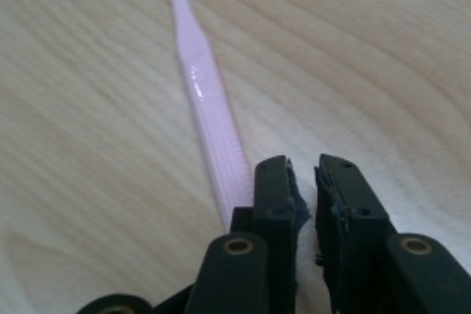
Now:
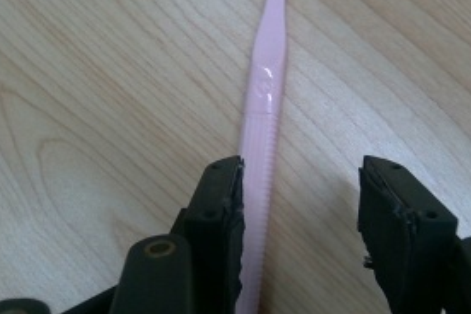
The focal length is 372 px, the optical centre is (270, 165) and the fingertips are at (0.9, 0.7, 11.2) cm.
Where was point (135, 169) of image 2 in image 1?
[38, 181]
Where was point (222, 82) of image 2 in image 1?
[129, 92]
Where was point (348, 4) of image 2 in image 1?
[246, 16]
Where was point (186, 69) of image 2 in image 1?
[95, 84]
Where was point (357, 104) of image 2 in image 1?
[260, 100]
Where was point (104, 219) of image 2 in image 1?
out of view
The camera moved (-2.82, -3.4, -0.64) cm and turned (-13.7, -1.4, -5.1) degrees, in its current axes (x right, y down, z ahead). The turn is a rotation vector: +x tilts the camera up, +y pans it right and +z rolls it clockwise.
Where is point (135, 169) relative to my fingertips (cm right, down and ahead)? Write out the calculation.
In image 1: (38, 181)
Lens distortion: small
Corrected for the turn = (38, 181) rotated by (13.7, 1.4, 5.1) degrees = (48, 71)
Shift in y = 71 − 169 = -98 px
Pixels from centre = 71 − 165 = -94 px
Depth = (focal length × move down − pixels from centre × move ahead) ÷ shift = (372 × (-3.4) − (-94) × (-0.64)) ÷ (-98) = (-1264.8 − 60.16) ÷ (-98) = -1324.96 ÷ (-98) = 13.5 cm
Right of the camera = (x − centre x) × depth ÷ focal length = (135 − 270) × 13.5 ÷ 372 = -4.9 cm
Down from the camera = (y − centre y) × depth ÷ focal length = (169 − 165) × 13.5 ÷ 372 = 0.1 cm
From the fingertips = (right, down, depth) − fingertips = (-4.9, 0.1, 13.5) − (0.9, 0.7, 11.2) = (-5.8, -0.6, 2.3) cm
Would the fingertips close on that exact spot? no
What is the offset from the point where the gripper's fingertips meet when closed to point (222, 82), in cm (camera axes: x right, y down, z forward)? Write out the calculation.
In image 1: (129, 92)
Lens distortion: small
Corrected for the turn = (129, 92) rotated by (13.7, 1.4, 5.1) degrees = (140, -19)
Shift in y = -19 − 82 = -101 px
Pixels from centre = -19 − 165 = -184 px
Depth = (focal length × move down − pixels from centre × move ahead) ÷ shift = (372 × (-3.4) − (-184) × (-0.64)) ÷ (-101) = (-1264.8 − 117.76) ÷ (-101) = -1382.56 ÷ (-101) = 13.7 cm
Right of the camera = (x − centre x) × depth ÷ focal length = (222 − 270) × 13.7 ÷ 372 = -1.8 cm
Down from the camera = (y − centre y) × depth ÷ focal length = (82 − 165) × 13.7 ÷ 372 = -3.1 cm
From the fingertips = (right, down, depth) − fingertips = (-1.8, -3.1, 13.7) − (0.9, 0.7, 11.2) = (-2.7, -3.8, 2.5) cm
Would the fingertips close on that exact spot? no
